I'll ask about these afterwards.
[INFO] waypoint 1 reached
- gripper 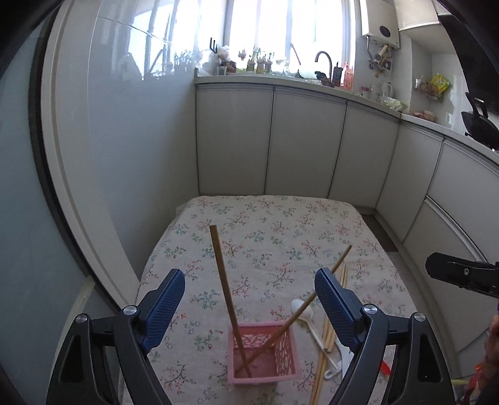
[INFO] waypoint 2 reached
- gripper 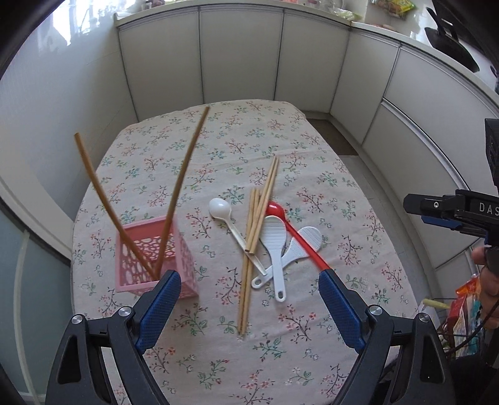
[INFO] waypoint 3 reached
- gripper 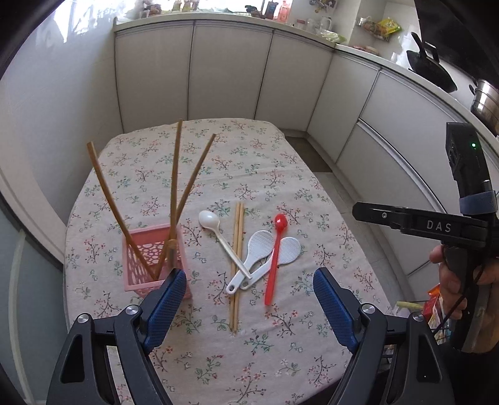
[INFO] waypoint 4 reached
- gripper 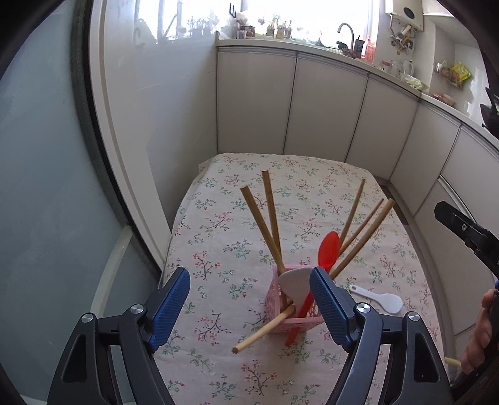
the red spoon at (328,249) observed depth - 20.6 centimetres.
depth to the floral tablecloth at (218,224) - 40.7 centimetres.
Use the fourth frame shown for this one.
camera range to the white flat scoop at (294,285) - 21.7 centimetres.
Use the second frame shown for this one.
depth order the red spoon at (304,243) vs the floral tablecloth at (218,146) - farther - The floral tablecloth.
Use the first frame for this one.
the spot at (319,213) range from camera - 58.9 centimetres.
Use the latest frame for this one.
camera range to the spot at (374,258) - 36.2 centimetres.
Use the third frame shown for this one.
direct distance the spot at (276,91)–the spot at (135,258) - 111.5 centimetres.
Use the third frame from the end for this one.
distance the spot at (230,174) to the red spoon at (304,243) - 19.5 centimetres.
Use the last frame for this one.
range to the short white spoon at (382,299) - 29.4 centimetres.
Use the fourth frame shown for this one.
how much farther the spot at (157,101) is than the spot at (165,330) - 32.3 centimetres.
